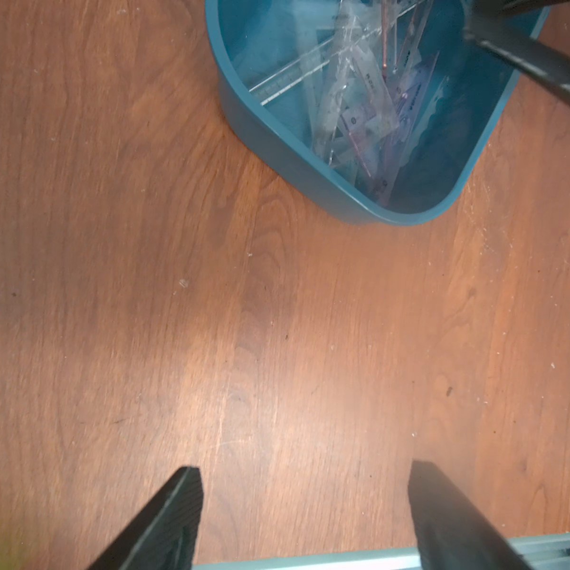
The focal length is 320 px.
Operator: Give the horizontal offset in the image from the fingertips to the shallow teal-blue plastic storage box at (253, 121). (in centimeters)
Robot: Left 2.9 centimeters.
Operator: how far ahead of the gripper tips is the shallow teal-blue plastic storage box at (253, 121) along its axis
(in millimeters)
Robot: Around 123 millimeters.
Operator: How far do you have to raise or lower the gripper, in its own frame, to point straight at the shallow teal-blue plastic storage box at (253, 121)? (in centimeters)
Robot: Up 8.6 centimeters.
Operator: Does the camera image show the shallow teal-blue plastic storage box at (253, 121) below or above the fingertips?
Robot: Above.
